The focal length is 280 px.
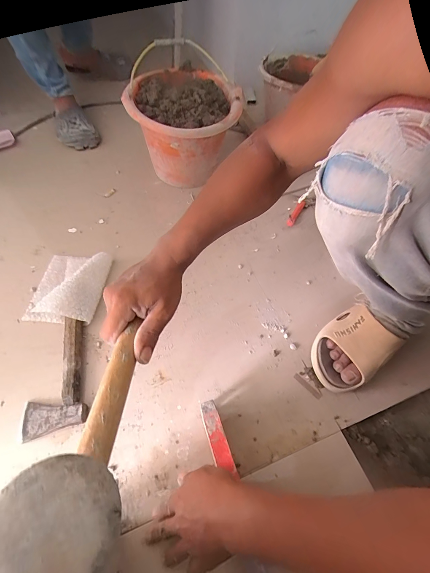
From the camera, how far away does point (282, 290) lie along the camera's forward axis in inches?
23.78

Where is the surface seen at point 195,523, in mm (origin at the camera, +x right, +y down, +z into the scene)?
(-21, 255, 305)

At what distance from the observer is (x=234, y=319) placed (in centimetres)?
56.5

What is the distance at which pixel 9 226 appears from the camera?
2.231 feet

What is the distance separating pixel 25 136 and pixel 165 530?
0.996 m

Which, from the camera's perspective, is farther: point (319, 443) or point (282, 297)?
point (282, 297)

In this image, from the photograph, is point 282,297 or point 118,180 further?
point 118,180

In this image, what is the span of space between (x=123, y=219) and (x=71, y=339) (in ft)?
1.078

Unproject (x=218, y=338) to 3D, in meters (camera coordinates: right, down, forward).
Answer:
(0.006, 0.101, 0.544)

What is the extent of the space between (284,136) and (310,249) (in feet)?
1.272

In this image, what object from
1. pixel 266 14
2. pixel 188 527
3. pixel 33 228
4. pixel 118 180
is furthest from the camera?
pixel 266 14

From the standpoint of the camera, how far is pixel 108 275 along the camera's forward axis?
620 mm

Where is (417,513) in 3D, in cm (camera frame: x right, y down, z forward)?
(14.7, 16.5, 20.7)

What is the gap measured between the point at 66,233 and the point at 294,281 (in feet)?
1.761

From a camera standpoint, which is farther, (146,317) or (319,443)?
(319,443)

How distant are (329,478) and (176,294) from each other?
1.186ft

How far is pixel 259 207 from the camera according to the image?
15.76 inches

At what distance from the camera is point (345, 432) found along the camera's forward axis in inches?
18.44

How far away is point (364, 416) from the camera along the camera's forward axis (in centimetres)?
47.0

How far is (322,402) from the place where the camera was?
1.579 feet

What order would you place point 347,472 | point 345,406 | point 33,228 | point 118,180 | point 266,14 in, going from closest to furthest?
1. point 347,472
2. point 345,406
3. point 33,228
4. point 118,180
5. point 266,14

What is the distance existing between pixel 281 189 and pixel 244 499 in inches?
14.80

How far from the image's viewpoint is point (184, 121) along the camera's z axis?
0.638m
